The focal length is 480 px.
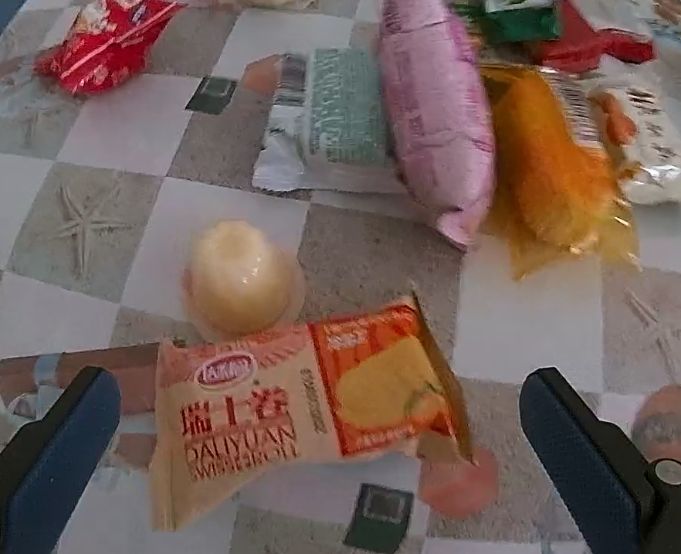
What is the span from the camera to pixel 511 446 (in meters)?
0.16

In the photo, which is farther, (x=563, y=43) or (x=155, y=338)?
(x=563, y=43)

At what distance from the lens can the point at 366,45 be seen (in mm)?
233

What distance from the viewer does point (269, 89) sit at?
0.22m

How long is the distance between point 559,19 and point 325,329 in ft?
0.63

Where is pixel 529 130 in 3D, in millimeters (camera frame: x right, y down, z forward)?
(77, -57, 174)

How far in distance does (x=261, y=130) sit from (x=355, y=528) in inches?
6.81

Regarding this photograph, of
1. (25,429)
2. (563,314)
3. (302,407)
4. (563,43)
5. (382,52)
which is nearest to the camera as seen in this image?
(25,429)

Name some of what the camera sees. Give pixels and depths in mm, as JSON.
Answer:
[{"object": "yellow packet", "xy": [554, 160], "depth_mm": 165}, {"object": "pink packet", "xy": [435, 98], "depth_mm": 145}, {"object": "pale jelly cup", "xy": [238, 276], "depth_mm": 151}, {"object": "white packet", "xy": [647, 137], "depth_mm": 195}, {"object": "orange Swiss roll packet", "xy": [303, 411], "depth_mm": 134}, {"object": "red packet", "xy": [106, 40], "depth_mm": 183}]

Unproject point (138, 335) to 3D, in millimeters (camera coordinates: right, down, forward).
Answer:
(-79, 24, 175)

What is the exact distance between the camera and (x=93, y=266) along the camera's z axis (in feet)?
0.60

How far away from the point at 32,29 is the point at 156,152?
0.547ft

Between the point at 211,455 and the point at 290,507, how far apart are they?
0.04 meters

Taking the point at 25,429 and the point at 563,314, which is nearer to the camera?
the point at 25,429

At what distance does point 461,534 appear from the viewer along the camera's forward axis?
5.97 inches

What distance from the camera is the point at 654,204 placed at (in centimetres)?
20.4

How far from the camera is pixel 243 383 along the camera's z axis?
0.14 metres

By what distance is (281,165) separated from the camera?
188 mm
